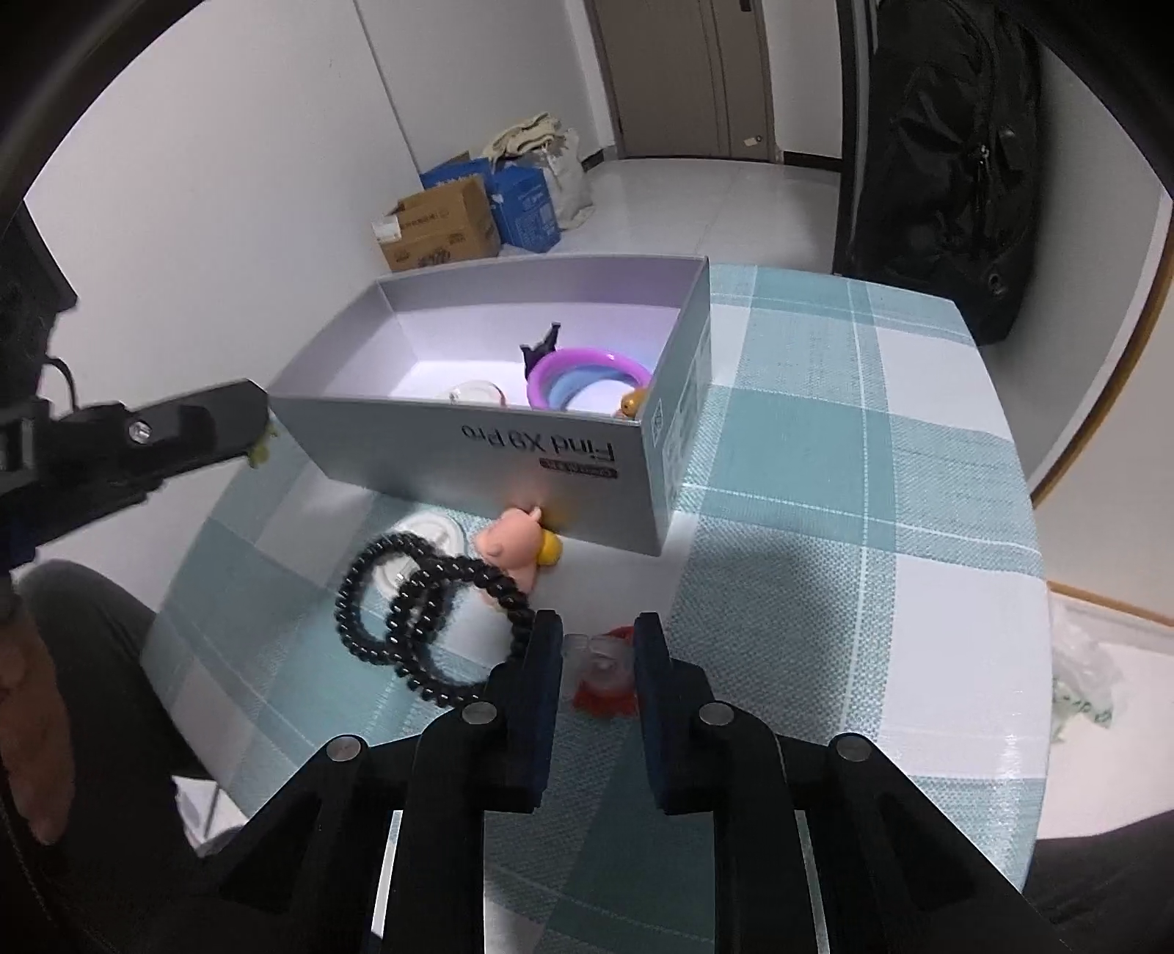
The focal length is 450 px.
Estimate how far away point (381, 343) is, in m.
0.226
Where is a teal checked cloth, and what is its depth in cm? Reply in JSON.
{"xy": [850, 571], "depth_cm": 13.5}
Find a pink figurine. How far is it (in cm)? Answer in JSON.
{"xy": [515, 541], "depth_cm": 14.5}
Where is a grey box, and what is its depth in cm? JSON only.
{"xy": [356, 402], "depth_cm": 13.8}
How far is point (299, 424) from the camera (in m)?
0.170
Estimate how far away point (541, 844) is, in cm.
10.4
